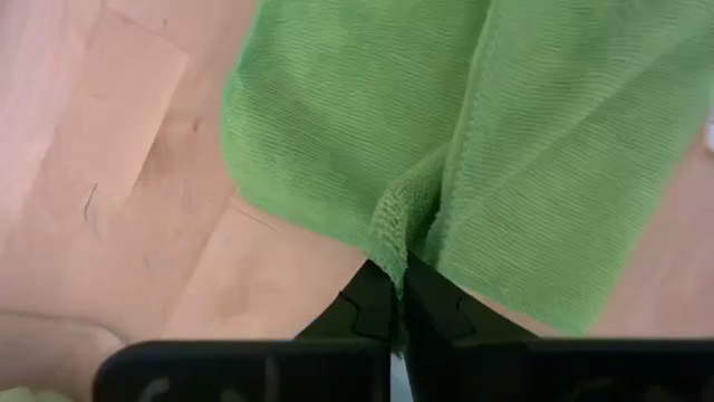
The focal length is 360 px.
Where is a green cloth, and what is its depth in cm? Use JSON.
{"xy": [462, 132], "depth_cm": 15.1}
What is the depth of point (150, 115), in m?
0.179
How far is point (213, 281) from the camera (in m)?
0.192
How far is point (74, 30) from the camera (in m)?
0.174
